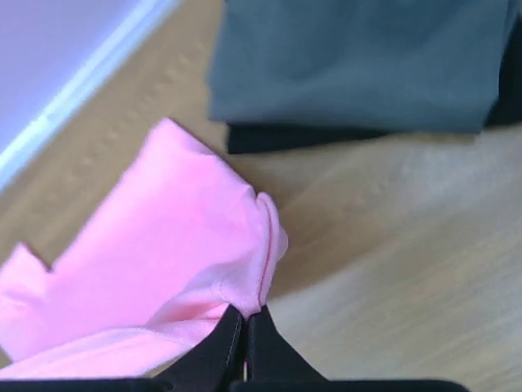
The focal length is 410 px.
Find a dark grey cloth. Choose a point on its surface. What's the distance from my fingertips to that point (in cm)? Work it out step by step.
Where the fingertips would meet: at (248, 307), depth ≈ 14.9 cm
Dark grey cloth: at (398, 65), depth ≈ 30.8 cm
Ahead = object depth - fingertip depth = 30.8 - 14.9 = 15.9 cm
Right of the fingertips ≈ 10.7 cm
Down from the fingertips ≈ -16.2 cm
Straight-line distance = sqrt(ahead^2 + right^2 + down^2) = sqrt(15.9^2 + 10.7^2 + (-16.2)^2) = 25.1 cm
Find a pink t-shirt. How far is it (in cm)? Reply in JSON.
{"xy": [182, 245], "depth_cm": 47.7}
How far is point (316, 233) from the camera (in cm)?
41.6
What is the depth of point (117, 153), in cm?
50.4
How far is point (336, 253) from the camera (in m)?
0.410
